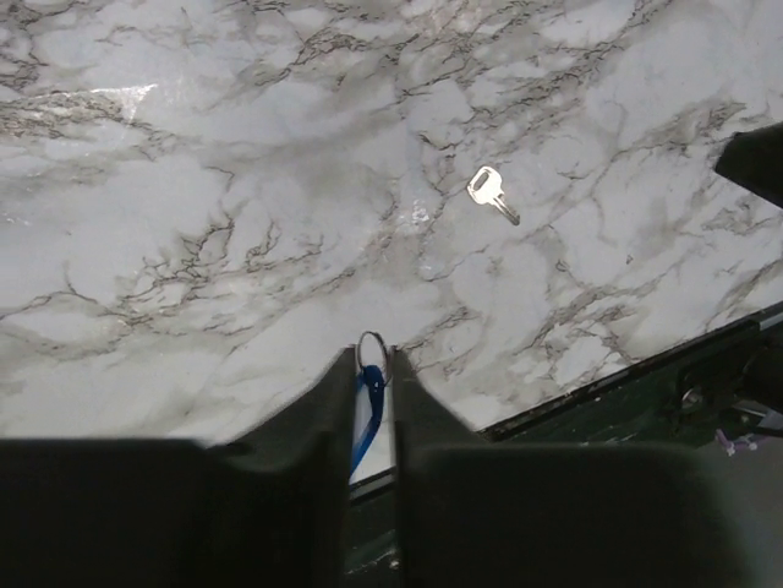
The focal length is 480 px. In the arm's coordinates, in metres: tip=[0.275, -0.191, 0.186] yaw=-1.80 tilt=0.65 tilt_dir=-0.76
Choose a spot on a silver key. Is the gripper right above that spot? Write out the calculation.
Silver key: at (487, 192)
Where the gripper would land: (285, 248)
Offset right in the picture ≈ 0.141 m
Offset up in the picture ≈ 0.029 m
Picture right, in the arm's axes = (cos(yaw), sin(yaw)) = (cos(-1.80), sin(-1.80)) = (-0.227, -0.974)
Picture up, in the arm's axes = (-sin(yaw), cos(yaw)) = (0.974, -0.227)
Move = offset right * picture right + offset up * picture up = 0.141 * (-0.227, -0.974) + 0.029 * (0.974, -0.227) = (-0.004, -0.144) m
Target = tip + move = (0.275, -0.191) + (-0.004, -0.144) = (0.271, -0.335) m
Length of the move = sqrt((-0.004)^2 + (-0.144)^2) = 0.144 m
Lined up (within 0.02 m)? 0.144 >= 0.02, so no
